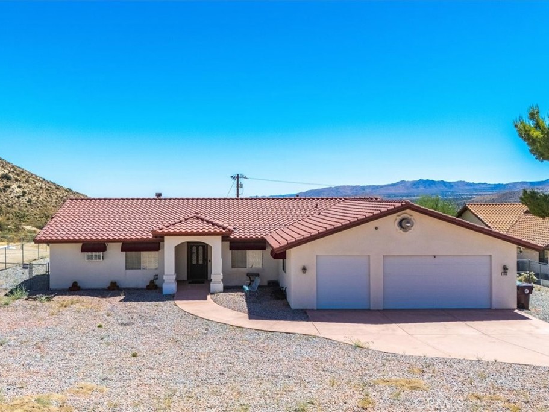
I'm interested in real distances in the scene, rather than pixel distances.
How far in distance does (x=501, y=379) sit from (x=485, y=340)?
3.85 meters

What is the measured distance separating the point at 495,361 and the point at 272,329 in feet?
20.6

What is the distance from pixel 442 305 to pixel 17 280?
20253 millimetres

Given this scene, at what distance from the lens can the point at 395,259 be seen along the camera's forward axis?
16756 millimetres

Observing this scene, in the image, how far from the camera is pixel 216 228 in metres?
19.2

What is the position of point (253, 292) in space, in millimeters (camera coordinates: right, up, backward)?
(-963, -3912, -19294)

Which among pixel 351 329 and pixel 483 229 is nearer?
pixel 351 329

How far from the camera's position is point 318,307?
16.6m

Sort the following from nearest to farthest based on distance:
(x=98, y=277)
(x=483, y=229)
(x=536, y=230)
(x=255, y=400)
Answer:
1. (x=255, y=400)
2. (x=483, y=229)
3. (x=98, y=277)
4. (x=536, y=230)

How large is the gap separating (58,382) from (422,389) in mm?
7538

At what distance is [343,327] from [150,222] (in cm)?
1215

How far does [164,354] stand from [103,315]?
5375mm

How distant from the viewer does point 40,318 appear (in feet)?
47.8

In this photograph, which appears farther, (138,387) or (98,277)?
(98,277)

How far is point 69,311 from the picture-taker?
15.7 m

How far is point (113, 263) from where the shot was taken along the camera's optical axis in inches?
799

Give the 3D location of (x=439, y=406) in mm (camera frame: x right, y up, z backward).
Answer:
(2939, -3591, -7688)

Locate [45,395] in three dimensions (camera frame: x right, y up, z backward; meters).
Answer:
(-4.42, -3.66, -8.12)

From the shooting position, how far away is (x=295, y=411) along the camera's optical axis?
749 centimetres

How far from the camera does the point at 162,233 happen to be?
733 inches

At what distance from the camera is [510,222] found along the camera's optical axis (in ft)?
119

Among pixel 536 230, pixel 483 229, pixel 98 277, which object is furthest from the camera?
pixel 536 230

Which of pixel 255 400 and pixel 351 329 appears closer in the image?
pixel 255 400
